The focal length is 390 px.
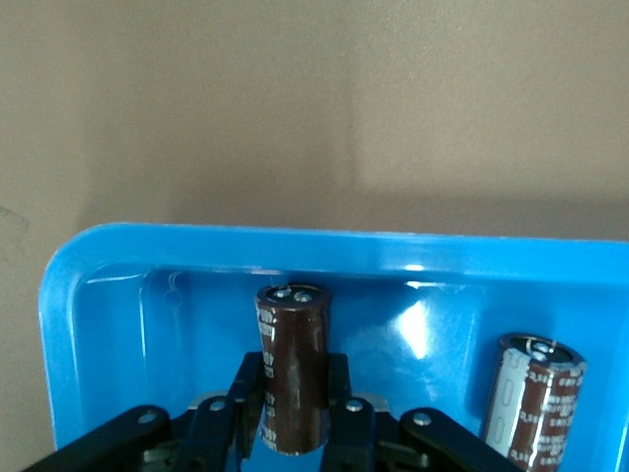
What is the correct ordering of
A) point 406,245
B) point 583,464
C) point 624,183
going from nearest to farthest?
point 406,245
point 624,183
point 583,464

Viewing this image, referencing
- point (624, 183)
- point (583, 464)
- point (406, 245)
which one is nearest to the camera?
point (406, 245)

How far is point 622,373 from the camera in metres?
0.160

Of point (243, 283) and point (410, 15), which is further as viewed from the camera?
point (243, 283)

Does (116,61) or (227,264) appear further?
(116,61)

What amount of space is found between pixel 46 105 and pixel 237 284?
10.8 centimetres

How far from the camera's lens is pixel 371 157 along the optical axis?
155 mm

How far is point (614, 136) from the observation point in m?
0.146

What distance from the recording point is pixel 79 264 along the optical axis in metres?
0.139

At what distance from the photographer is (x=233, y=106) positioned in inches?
6.12

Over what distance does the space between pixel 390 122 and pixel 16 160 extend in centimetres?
15.8

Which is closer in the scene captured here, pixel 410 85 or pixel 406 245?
pixel 406 245

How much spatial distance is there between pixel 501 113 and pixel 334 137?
0.211 ft

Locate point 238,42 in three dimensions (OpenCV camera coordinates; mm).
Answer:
(-29, -74, 151)

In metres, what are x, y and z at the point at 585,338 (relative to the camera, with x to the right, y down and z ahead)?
(0.112, 0.042, 0.158)

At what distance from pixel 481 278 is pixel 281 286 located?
0.242ft

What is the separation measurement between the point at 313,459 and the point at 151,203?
13.7 centimetres

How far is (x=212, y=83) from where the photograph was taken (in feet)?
0.507

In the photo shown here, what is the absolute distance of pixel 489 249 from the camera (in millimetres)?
125

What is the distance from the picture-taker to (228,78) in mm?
154

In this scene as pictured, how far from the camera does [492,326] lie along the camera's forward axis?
0.526 ft

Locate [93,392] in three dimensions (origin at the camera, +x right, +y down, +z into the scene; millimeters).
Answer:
(-90, 64, 158)

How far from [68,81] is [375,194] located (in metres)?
0.133
